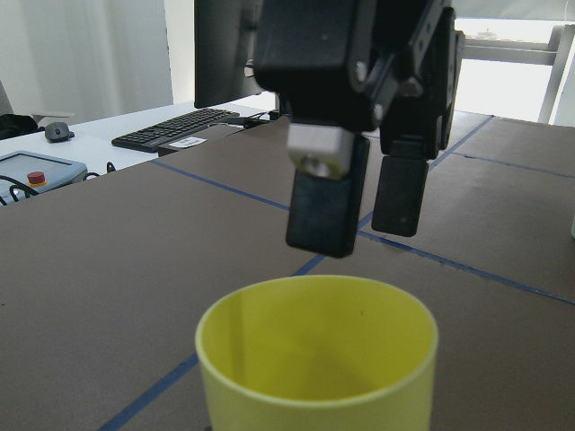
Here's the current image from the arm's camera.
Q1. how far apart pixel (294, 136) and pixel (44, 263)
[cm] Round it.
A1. 41 centimetres

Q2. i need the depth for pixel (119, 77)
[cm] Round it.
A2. 221 centimetres

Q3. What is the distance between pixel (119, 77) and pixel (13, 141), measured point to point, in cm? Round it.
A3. 126 centimetres

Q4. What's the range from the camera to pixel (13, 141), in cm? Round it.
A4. 109 centimetres

